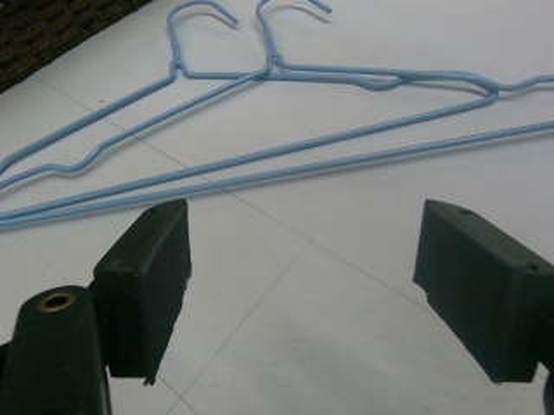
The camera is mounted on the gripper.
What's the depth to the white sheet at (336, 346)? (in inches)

6.3 in

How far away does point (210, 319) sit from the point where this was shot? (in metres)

0.174 m

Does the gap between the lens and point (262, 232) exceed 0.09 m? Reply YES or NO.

YES

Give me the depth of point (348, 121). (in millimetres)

239 mm

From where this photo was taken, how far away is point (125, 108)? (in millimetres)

273 mm

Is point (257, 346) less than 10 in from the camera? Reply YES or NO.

YES

